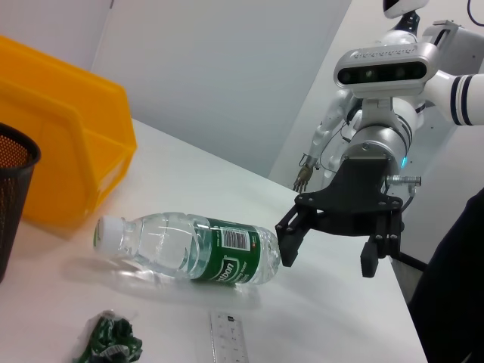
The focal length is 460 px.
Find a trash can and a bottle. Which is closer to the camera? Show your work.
Trash can: at (19, 151), depth ≈ 34.0 cm
Bottle: at (178, 245), depth ≈ 41.5 cm
Depths: 34.0 < 41.5
Closer to the camera: trash can
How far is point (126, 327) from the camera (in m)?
0.320
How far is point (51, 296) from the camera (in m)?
0.354
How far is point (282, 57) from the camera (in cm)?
87.8
